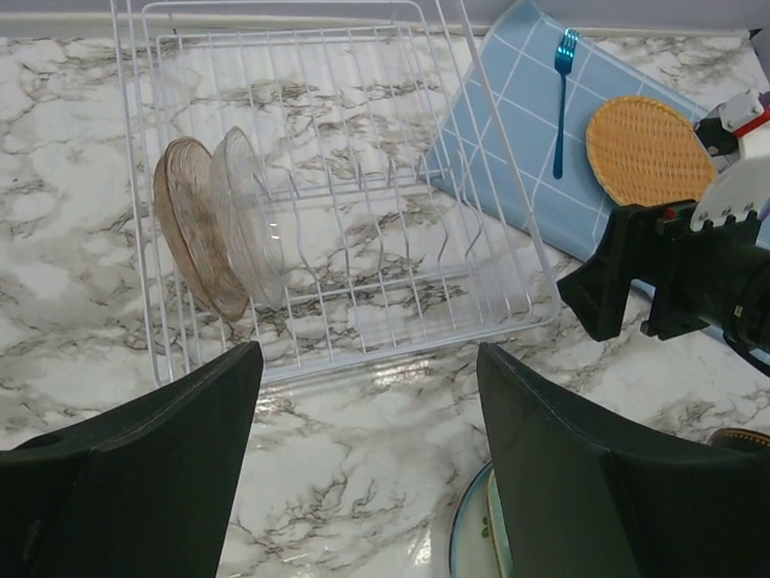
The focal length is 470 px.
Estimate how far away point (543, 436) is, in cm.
8.8
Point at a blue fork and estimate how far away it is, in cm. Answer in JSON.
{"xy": [566, 53], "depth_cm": 60.4}
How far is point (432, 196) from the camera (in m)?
0.513
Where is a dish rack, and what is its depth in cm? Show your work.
Position in the image: (400, 267)
Edges: (134, 196), (512, 157)
Span in the image = sqrt((512 - 134)**2 + (196 - 157)**2) = 380 px
Real span ~ 40.0 cm
Distance = focal length * real span / span in the image = 470 * 40.0 / 380 = 49.5 cm
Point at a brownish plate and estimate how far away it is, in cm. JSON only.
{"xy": [647, 159], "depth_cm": 58.0}
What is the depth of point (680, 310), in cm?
32.5
